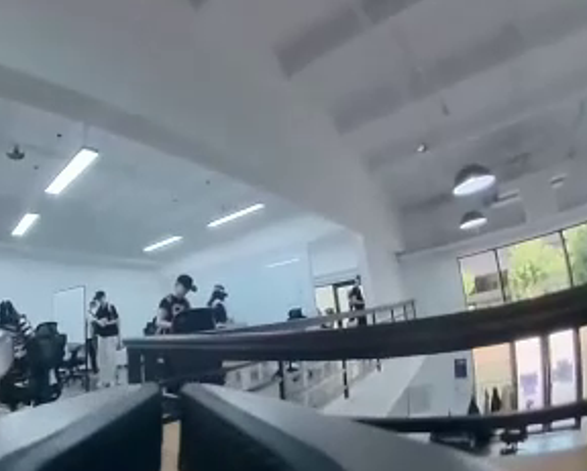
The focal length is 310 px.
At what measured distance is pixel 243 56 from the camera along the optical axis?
8.764 feet

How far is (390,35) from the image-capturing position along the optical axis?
322.3 centimetres

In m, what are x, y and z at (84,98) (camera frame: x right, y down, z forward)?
(-0.941, -0.677, 1.149)

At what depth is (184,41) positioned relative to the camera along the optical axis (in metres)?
1.932

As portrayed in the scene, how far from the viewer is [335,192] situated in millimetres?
3869

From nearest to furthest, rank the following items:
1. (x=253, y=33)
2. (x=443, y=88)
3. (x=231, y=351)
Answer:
(x=231, y=351), (x=253, y=33), (x=443, y=88)

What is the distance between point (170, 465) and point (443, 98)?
4.954 m

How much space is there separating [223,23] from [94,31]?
5.267ft

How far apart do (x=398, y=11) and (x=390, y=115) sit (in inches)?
64.04

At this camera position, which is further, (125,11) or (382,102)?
(382,102)

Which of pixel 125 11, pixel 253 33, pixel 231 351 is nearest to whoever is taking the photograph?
pixel 231 351

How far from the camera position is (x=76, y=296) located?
12.267ft

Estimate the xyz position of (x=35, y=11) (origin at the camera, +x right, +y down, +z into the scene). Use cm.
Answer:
(-113.4, -114.5, 92.5)

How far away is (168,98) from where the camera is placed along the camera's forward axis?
1641mm

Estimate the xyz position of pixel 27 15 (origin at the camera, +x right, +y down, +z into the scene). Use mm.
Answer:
(-1145, -1098, 887)

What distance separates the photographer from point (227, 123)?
84.37 inches

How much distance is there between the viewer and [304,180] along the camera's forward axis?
313.5 centimetres

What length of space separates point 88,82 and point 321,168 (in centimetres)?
275.8

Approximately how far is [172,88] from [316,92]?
2.580 metres

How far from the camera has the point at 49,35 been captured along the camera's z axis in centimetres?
98.8

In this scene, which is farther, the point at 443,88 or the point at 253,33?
the point at 443,88

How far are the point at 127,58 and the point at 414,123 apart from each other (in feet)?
13.829
